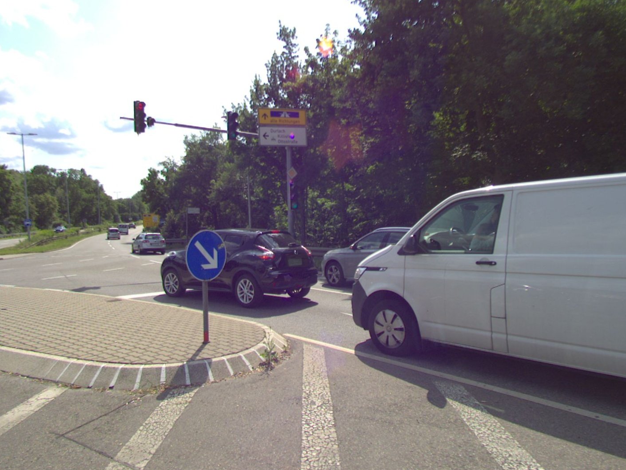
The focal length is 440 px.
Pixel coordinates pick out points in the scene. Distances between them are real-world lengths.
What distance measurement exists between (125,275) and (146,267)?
3.58m

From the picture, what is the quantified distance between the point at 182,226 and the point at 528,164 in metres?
31.6

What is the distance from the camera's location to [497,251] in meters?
4.45

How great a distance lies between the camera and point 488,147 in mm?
15129

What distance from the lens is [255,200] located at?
3131 cm

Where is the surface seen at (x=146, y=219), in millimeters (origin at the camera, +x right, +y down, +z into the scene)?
(-28889, -2574, 74915)

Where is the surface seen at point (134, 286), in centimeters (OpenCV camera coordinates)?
(-531, 148, 1292)

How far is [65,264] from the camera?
22.9m

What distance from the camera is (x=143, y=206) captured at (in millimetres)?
57321

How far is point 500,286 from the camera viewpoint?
4326 millimetres

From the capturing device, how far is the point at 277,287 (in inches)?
333

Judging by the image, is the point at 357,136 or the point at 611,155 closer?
the point at 611,155

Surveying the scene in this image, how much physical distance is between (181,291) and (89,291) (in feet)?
11.1

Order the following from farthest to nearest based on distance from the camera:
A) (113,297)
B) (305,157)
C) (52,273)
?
1. (305,157)
2. (52,273)
3. (113,297)

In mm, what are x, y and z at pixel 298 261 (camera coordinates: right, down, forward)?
(-305, 515, 9032)

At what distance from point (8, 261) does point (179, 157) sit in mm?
18473

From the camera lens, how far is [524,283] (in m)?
4.19

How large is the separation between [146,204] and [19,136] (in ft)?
63.7

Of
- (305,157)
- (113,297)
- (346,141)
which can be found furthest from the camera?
(305,157)

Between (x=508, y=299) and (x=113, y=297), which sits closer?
(x=508, y=299)

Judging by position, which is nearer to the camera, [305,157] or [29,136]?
[305,157]

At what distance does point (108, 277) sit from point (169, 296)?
6648 millimetres

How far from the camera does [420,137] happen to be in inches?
688
